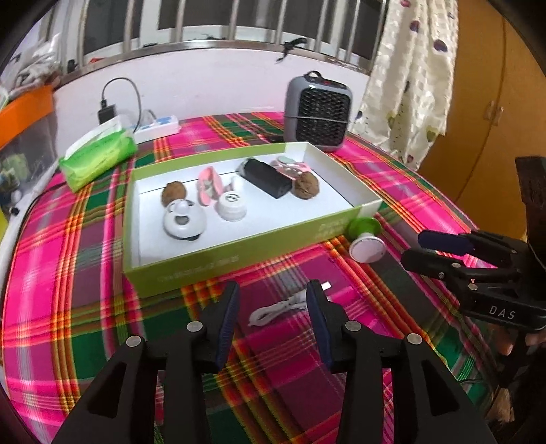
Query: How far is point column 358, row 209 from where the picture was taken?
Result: Approx. 18.7 centimeters
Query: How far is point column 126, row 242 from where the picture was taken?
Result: Approx. 12.7 centimeters
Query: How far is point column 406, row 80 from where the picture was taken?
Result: Approx. 50.0 centimeters
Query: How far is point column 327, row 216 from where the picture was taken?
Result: Approx. 16.8 centimeters
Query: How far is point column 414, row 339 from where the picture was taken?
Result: Approx. 6.1 centimeters
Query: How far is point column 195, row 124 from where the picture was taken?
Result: Approx. 42.1 centimeters
